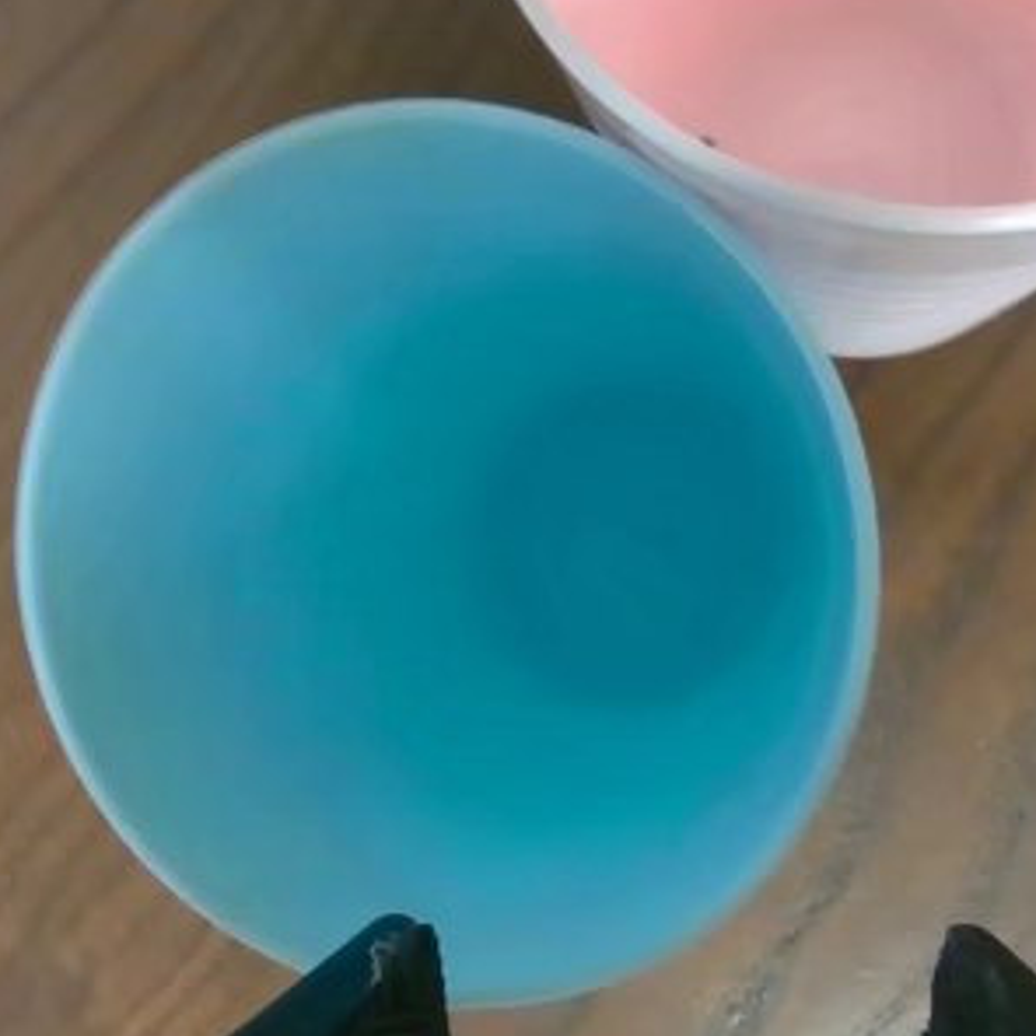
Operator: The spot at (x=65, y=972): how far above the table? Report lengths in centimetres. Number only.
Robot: 0.0
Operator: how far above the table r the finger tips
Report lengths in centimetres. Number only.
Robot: 8.4
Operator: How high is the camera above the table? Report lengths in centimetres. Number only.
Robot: 17.4
